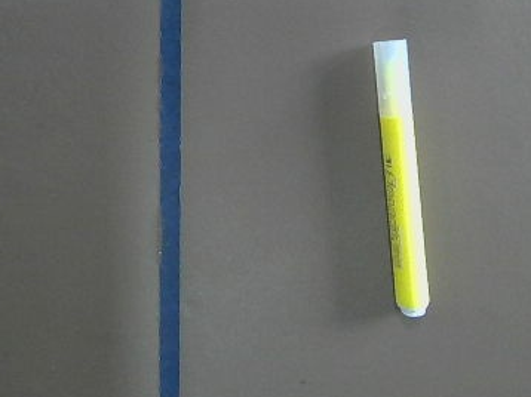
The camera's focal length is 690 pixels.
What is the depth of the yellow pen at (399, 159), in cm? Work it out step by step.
True span ~ 13.4 cm
Endpoints: (389, 40), (413, 317)
Apparent span = sqrt((413 - 389)**2 + (317 - 40)**2) = 278 px
Depth = focal length * true span / apparent span = 690 * 13.4 / 278 = 33.3 cm
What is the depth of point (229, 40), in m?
0.327
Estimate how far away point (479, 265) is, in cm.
33.9
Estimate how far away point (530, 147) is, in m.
0.335
